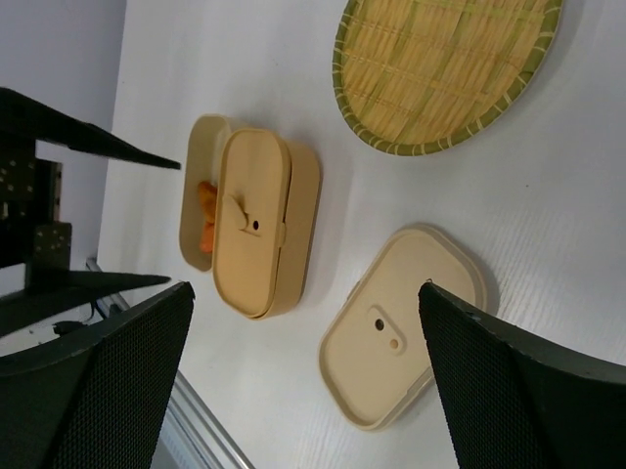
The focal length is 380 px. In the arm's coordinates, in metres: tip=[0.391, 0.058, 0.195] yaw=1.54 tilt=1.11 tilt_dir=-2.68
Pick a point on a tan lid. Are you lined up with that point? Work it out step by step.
Tan lid: pixel (375, 362)
Where the gripper would land, going straight down: (466, 273)
Gap right in the picture ≈ -0.083 m
Gap up in the picture ≈ -0.081 m
Picture right, in the arm's axes = (cos(yaw), sin(yaw)) = (cos(1.54), sin(1.54)) = (0.031, 1.000)
Picture up, in the arm's axes = (-sin(yaw), cos(yaw)) = (-1.000, 0.031)
Move = gap right * picture right + gap up * picture up = -0.083 * (0.031, 1.000) + (-0.081) * (-1.000, 0.031) = (0.078, -0.086) m
Target = tip + move = (0.391, 0.058) + (0.078, -0.086) = (0.469, -0.028) m
Length of the move = sqrt(0.078^2 + (-0.086)^2) = 0.116 m
Lined up (within 0.02 m)? 0.116 >= 0.02, so no
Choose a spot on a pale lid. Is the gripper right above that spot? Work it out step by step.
Pale lid: pixel (252, 188)
Where the gripper would land, going straight down: (466, 273)
Gap right in the picture ≈ -0.200 m
Gap up in the picture ≈ 0.078 m
Picture right, in the arm's axes = (cos(yaw), sin(yaw)) = (cos(1.54), sin(1.54)) = (0.031, 1.000)
Picture up, in the arm's axes = (-sin(yaw), cos(yaw)) = (-1.000, 0.031)
Move = gap right * picture right + gap up * picture up = -0.200 * (0.031, 1.000) + 0.078 * (-1.000, 0.031) = (-0.084, -0.198) m
Target = tip + move = (0.391, 0.058) + (-0.084, -0.198) = (0.307, -0.140) m
Length of the move = sqrt((-0.084)^2 + (-0.198)^2) = 0.215 m
Lined up (within 0.02 m)? 0.215 >= 0.02, so no
